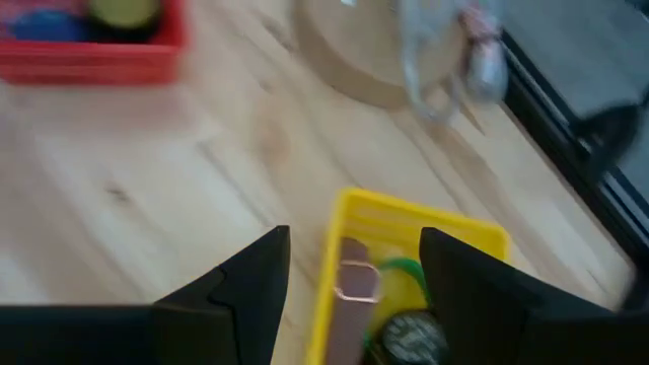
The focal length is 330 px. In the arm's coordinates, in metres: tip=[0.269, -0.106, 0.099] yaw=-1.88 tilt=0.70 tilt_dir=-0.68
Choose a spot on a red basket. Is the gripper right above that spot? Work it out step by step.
Red basket: at (37, 62)
Where the gripper would land: (288, 260)
Offset right in the picture: about -0.141 m
Offset up in the picture: about 0.092 m
Picture right, in the arm's axes = (cos(yaw), sin(yaw)) = (cos(-1.88), sin(-1.88)) = (-0.304, -0.953)
Picture up, in the arm's axes = (-sin(yaw), cos(yaw)) = (0.953, -0.304)
Move = offset right * picture right + offset up * picture up = -0.141 * (-0.304, -0.953) + 0.092 * (0.953, -0.304) = (0.131, 0.106) m
New position = tip + move = (0.269, -0.106) + (0.131, 0.106) = (0.400, 0.000) m
Distance to move = sqrt(0.131^2 + 0.106^2) = 0.169 m
Lined up (within 0.02 m)? 0.169 >= 0.02, so no
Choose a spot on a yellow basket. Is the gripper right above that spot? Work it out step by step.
Yellow basket: at (379, 219)
Where the gripper would land: (288, 260)
Offset right in the picture: about 0.045 m
Offset up in the picture: about 0.022 m
Picture right, in the arm's axes = (cos(yaw), sin(yaw)) = (cos(-1.88), sin(-1.88)) = (-0.304, -0.953)
Picture up, in the arm's axes = (-sin(yaw), cos(yaw)) = (0.953, -0.304)
Move = offset right * picture right + offset up * picture up = 0.045 * (-0.304, -0.953) + 0.022 * (0.953, -0.304) = (0.007, -0.050) m
New position = tip + move = (0.269, -0.106) + (0.007, -0.050) = (0.276, -0.156) m
Distance to move = sqrt(0.007^2 + (-0.050)^2) = 0.050 m
Lined up (within 0.02 m)? 0.050 >= 0.02, so no
